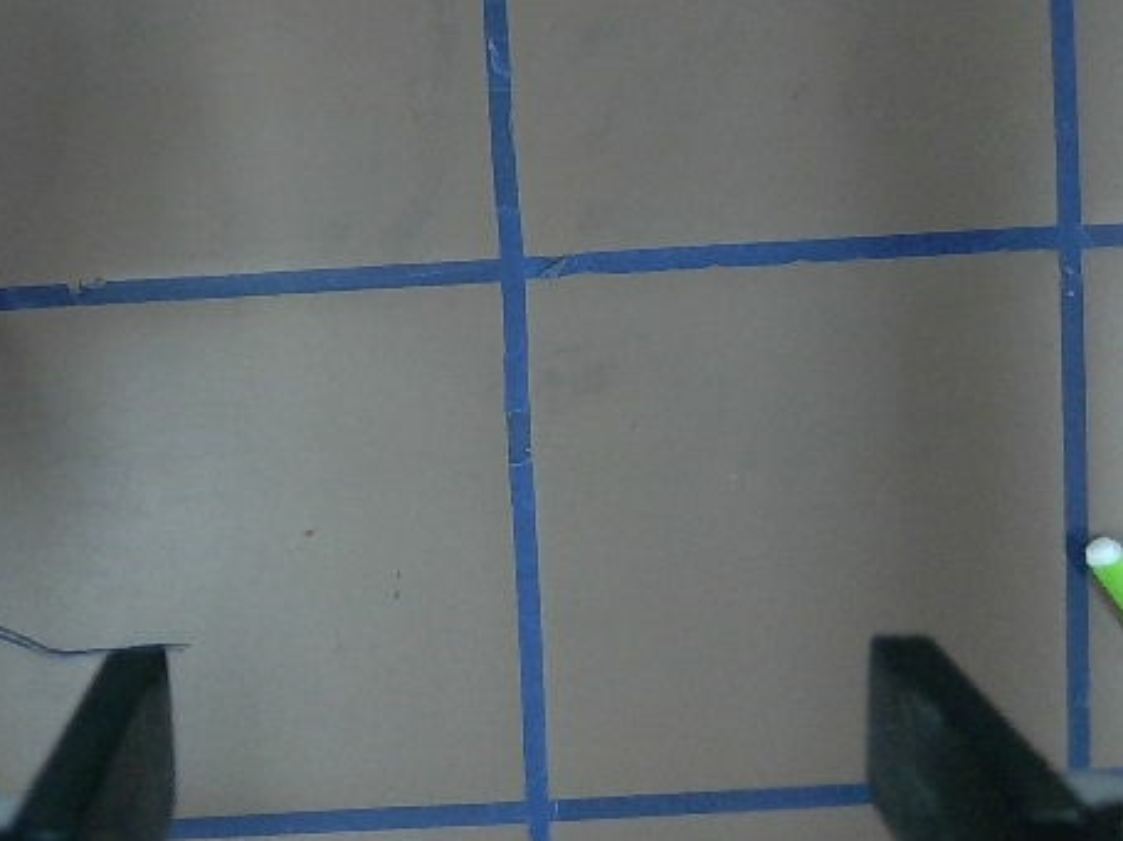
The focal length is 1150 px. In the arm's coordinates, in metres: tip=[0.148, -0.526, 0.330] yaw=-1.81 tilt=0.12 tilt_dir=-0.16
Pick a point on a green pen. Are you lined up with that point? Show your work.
Green pen: pixel (1109, 561)
Going straight down, the gripper lands at: (467, 396)
Offset right in the picture ≈ 0.270 m
Offset up in the picture ≈ -0.074 m
Picture right, in the arm's axes = (cos(yaw), sin(yaw)) = (cos(-1.81), sin(-1.81)) = (-0.237, -0.972)
Picture up, in the arm's axes = (-sin(yaw), cos(yaw)) = (0.972, -0.237)
Move = offset right · picture right + offset up · picture up = 0.270 · (-0.237, -0.972) + (-0.074) · (0.972, -0.237) = (-0.136, -0.245) m
New position = tip + move = (0.148, -0.526) + (-0.136, -0.245) = (0.012, -0.771) m
Length of the move = √((-0.136)² + (-0.245)²) = 0.280 m
Lined up (within 0.02 m)? 0.280 ≥ 0.02, so no
